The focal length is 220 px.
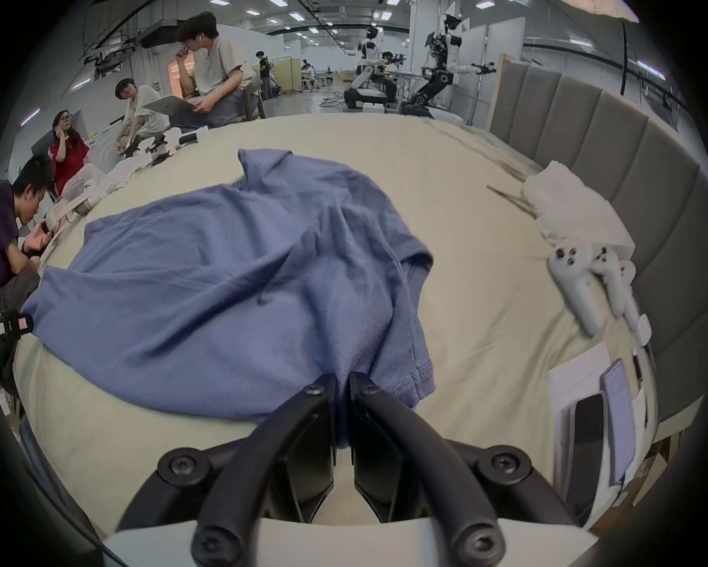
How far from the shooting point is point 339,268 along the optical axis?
0.509ft

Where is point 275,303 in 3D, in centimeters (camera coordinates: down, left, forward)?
(1.5, 6.2, 16.5)

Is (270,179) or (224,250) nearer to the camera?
(224,250)

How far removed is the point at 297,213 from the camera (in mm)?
247

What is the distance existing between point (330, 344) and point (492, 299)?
0.544 ft

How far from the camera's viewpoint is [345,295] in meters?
0.143

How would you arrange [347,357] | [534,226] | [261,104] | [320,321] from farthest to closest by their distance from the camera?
[261,104]
[534,226]
[320,321]
[347,357]

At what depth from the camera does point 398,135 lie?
0.470 metres

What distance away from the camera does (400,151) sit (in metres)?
0.395

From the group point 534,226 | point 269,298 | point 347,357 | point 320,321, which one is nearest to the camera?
point 347,357

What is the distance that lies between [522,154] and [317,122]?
67.7 centimetres

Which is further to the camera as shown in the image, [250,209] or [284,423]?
[250,209]

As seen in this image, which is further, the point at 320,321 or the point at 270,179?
the point at 270,179

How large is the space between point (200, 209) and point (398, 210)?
282 mm

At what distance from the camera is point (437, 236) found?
24.0 centimetres

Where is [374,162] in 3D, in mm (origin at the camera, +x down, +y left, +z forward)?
(-216, -38, 354)

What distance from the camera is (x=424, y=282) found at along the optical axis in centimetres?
20.1

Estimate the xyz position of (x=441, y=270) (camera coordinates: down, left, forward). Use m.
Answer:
(-0.013, -0.088, 0.210)

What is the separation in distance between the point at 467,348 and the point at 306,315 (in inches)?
5.24

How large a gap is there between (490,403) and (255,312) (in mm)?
201

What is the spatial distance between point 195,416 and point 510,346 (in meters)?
0.272

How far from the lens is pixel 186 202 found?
272 millimetres

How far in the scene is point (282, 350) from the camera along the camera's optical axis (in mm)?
145
